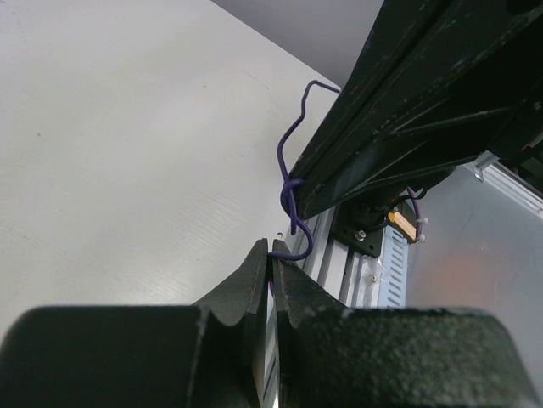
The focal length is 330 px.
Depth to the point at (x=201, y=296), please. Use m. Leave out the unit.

0.293

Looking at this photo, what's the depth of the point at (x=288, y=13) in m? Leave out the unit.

0.619

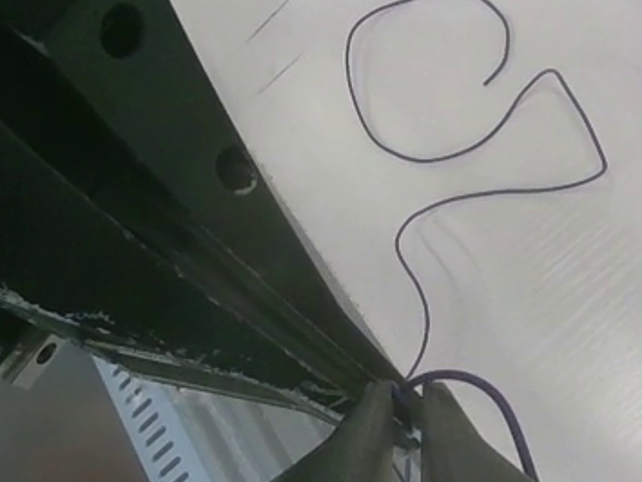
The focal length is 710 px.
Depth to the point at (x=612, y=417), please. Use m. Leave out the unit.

0.306

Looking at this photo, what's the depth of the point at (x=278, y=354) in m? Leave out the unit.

0.143

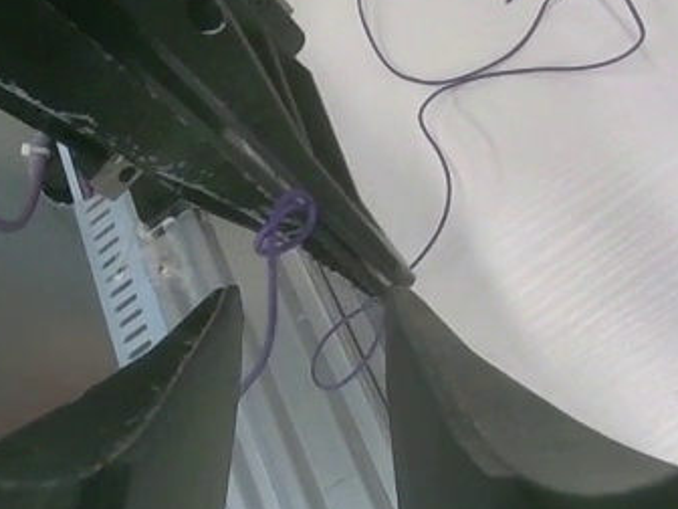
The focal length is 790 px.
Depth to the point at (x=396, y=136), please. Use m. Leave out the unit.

0.413

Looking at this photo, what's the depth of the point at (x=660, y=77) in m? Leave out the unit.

0.358

